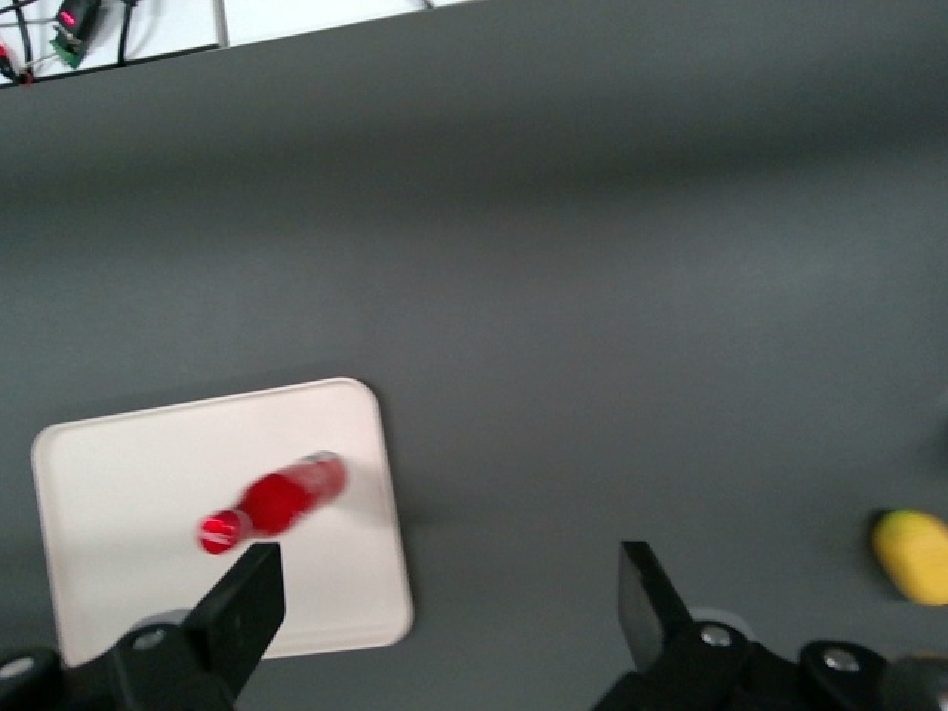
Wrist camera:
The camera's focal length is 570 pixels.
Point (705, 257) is 0 centimetres above the table.
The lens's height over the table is 54 centimetres.
